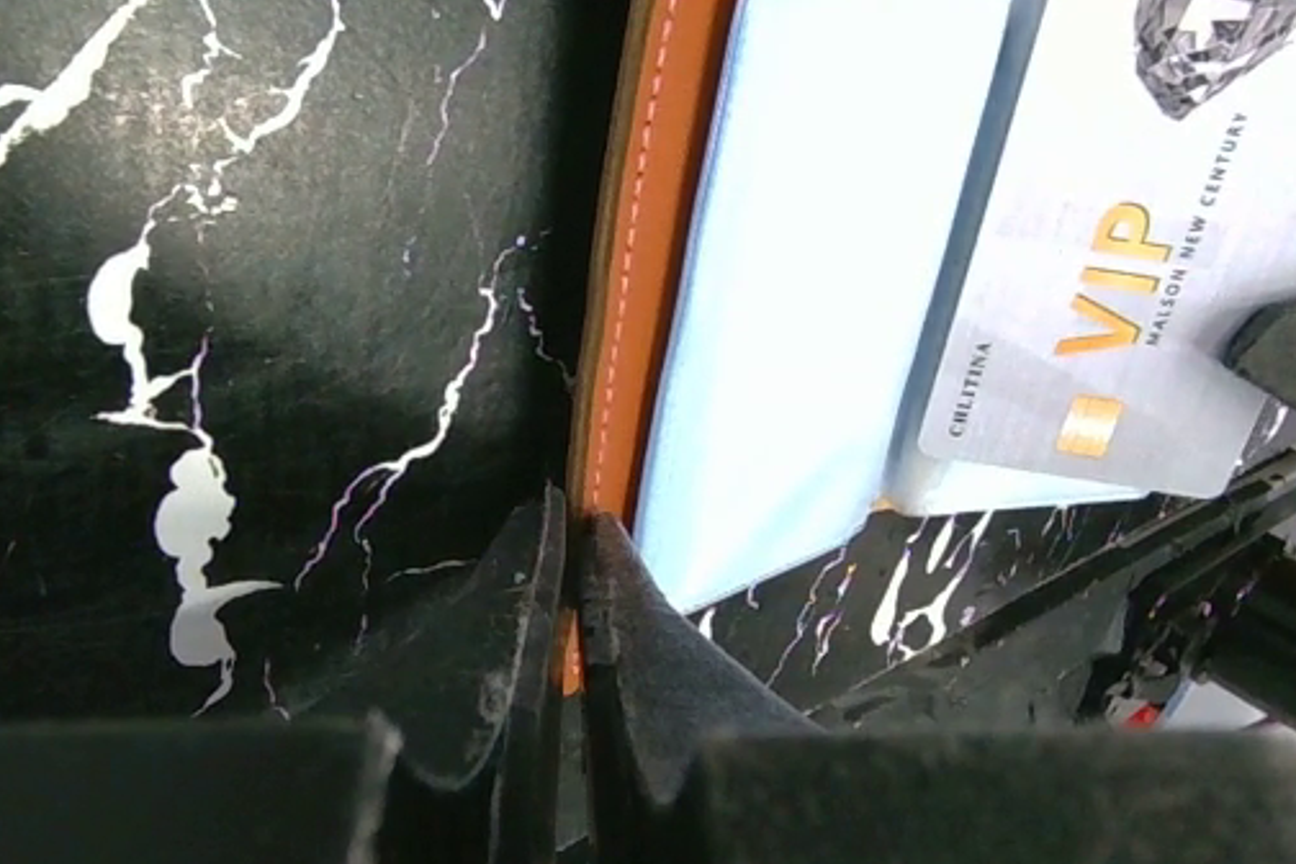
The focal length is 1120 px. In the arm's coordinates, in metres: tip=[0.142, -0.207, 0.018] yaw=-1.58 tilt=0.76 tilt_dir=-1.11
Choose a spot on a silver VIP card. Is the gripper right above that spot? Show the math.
Silver VIP card: pixel (1161, 255)
Going straight down, the gripper lands at: (536, 503)
Offset right in the image: about 0.096 m
Offset up in the image: about 0.022 m
Image right, in the arm's axes = (cos(yaw), sin(yaw)) = (cos(-1.58), sin(-1.58)) = (-0.009, -1.000)
Image up, in the arm's axes = (-sin(yaw), cos(yaw)) = (1.000, -0.009)
Move = offset right * image right + offset up * image up = 0.096 * (-0.009, -1.000) + 0.022 * (1.000, -0.009) = (0.021, -0.096) m
New position = tip + move = (0.142, -0.207) + (0.021, -0.096) = (0.163, -0.303) m
Distance to move = sqrt(0.021^2 + (-0.096)^2) = 0.098 m
Lined up (within 0.02 m)? 0.098 >= 0.02, so no
